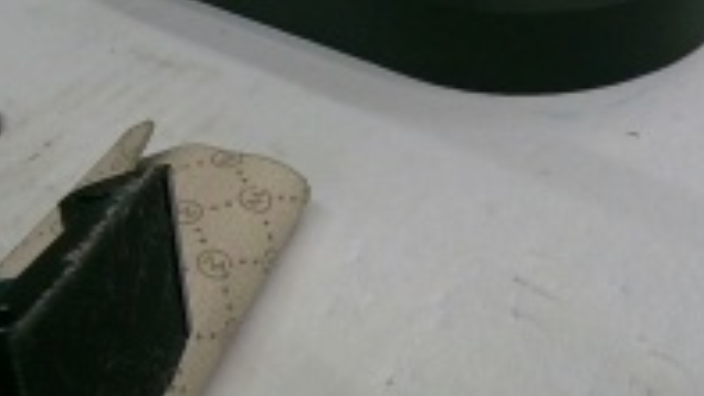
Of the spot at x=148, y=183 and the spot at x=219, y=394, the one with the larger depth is the spot at x=219, y=394.
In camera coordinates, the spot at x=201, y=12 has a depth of 0.330 m.
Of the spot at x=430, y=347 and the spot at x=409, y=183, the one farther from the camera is the spot at x=409, y=183.
